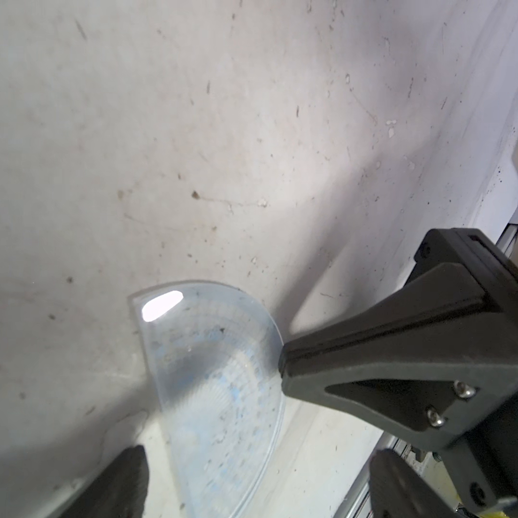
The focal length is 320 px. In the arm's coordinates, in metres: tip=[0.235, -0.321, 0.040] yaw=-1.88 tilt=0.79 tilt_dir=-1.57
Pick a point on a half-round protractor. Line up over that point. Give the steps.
Half-round protractor: at (217, 399)
Going straight down, the gripper lands at: (206, 420)
Offset right in the picture: about 0.004 m
Offset up in the picture: about 0.006 m
Picture right, in the arm's axes = (cos(yaw), sin(yaw)) = (cos(-1.88), sin(-1.88)) = (-0.304, -0.953)
Picture up, in the arm's axes = (-sin(yaw), cos(yaw)) = (0.953, -0.304)
Move = offset right * picture right + offset up * picture up = 0.004 * (-0.304, -0.953) + 0.006 * (0.953, -0.304) = (0.005, -0.006) m
Target = tip + move = (0.235, -0.321) + (0.005, -0.006) = (0.240, -0.327) m
Distance to move = sqrt(0.005^2 + (-0.006)^2) = 0.008 m
Already lined up (within 0.02 m)? 0.008 < 0.02, so yes
